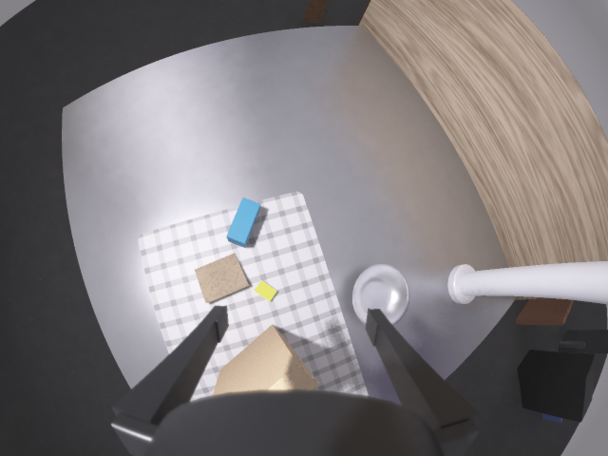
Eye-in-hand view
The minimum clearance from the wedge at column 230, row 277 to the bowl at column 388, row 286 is 17.1 centimetres.
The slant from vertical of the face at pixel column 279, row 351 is 0°.
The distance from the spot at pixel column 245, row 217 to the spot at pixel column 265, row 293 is 12.6 centimetres.
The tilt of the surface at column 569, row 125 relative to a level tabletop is 90°.
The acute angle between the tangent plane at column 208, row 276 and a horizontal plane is 20°.
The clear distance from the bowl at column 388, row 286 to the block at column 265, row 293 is 12.5 centimetres.
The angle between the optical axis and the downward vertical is 18°.
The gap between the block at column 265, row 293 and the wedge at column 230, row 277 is 1.2 centimetres.
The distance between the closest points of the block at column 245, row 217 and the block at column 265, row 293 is 6.0 centimetres.
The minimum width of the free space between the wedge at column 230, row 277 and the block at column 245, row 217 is 1.3 centimetres.
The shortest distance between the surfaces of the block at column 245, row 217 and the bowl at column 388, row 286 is 19.2 centimetres.
